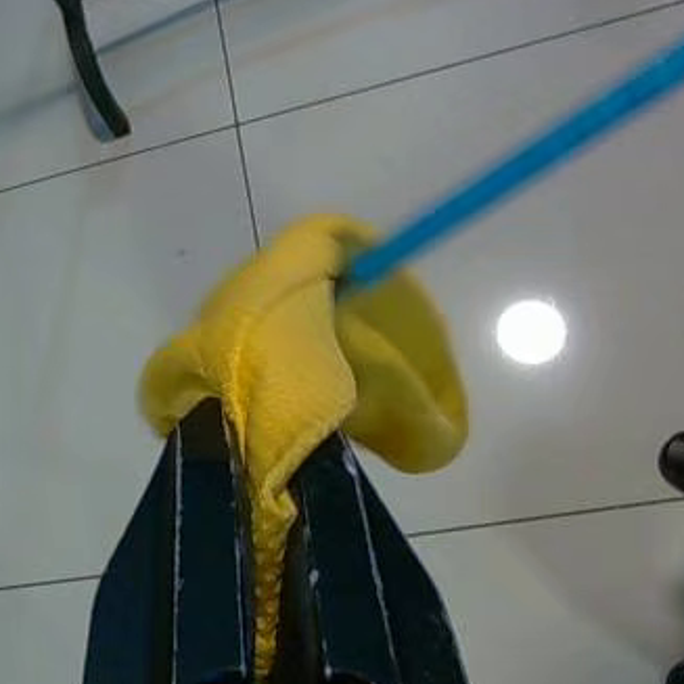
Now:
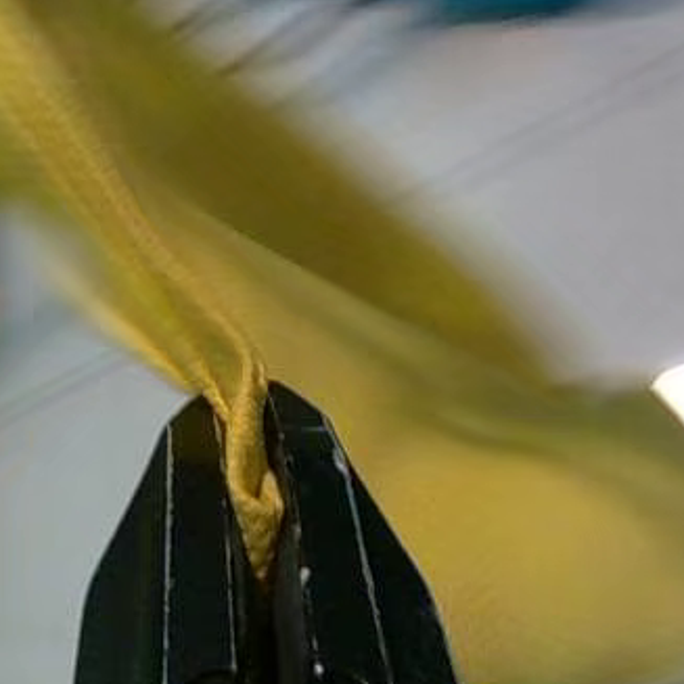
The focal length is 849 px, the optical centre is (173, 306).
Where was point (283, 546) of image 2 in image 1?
on the gripper
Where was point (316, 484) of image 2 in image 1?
on the gripper
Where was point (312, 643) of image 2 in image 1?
on the gripper
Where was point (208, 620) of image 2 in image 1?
on the gripper
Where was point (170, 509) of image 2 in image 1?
on the gripper
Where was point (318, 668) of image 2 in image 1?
on the gripper
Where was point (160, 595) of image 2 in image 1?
on the gripper
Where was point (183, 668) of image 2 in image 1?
on the gripper
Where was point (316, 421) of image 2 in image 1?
on the gripper
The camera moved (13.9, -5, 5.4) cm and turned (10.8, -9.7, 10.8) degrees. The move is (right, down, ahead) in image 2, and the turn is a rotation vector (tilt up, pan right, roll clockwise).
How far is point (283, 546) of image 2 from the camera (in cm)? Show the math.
In image 1: it moves with the camera, so can't triangulate
Depth by eye ≈ 7.8 cm
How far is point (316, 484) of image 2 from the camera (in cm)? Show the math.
In image 1: it moves with the camera, so can't triangulate
Depth by eye ≈ 8.1 cm
